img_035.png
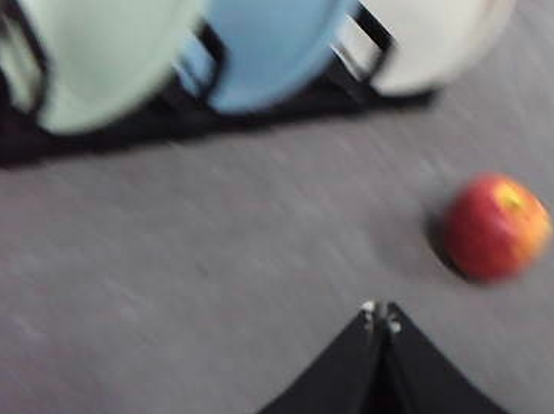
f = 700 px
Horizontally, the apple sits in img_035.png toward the right.
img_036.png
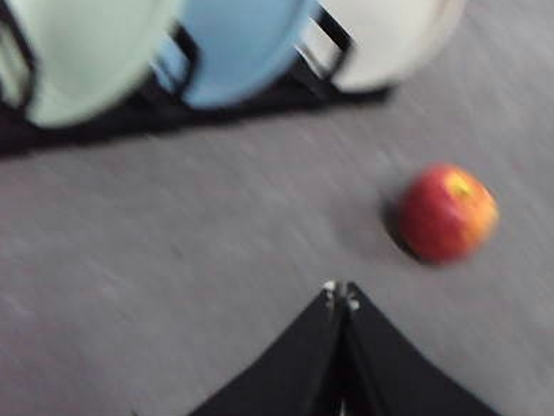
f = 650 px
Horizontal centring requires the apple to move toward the left.
